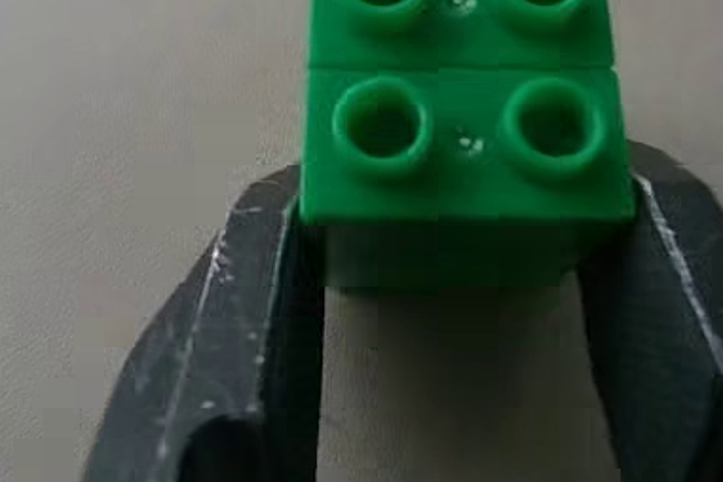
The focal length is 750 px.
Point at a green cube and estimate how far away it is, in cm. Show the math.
Location: (463, 154)
Edge pixels: (307, 117), (620, 114)
Size in pixels = √((620 − 307)² + (117 − 114)²) = 313 px
True size ≈ 3.3 cm
Distance from the camera = focal length × true size / size in pixels = 750 × 3.3 / 313 = 7.9 cm
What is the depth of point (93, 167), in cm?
11.0
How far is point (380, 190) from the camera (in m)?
0.075
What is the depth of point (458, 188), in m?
0.075
